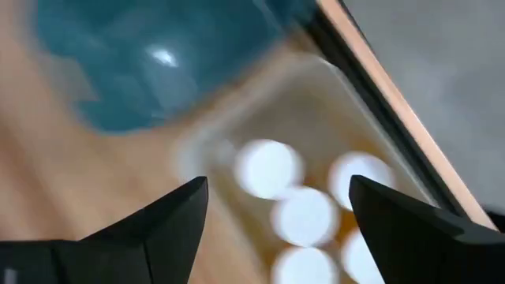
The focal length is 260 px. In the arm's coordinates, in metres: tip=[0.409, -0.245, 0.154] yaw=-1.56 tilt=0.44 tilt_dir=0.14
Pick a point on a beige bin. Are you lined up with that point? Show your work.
Beige bin: at (331, 94)
Where the gripper would land: (278, 175)
Error right in the image ≈ 0.055 m
Error up in the image ≈ 0.078 m
Image right, in the arm's axes = (cos(yaw), sin(yaw)) = (cos(-1.56), sin(-1.56)) = (0.011, -1.000)
Image up, in the arm's axes = (-sin(yaw), cos(yaw)) = (1.000, 0.011)
Move = error right * image right + error up * image up = 0.055 * (0.011, -1.000) + 0.078 * (1.000, 0.011) = (0.079, -0.054) m
Target = tip + move = (0.409, -0.245) + (0.079, -0.054) = (0.488, -0.299) m
Length of the move = sqrt(0.079^2 + (-0.054)^2) = 0.096 m
Lined up (within 0.02 m)? 0.096 >= 0.02, so no
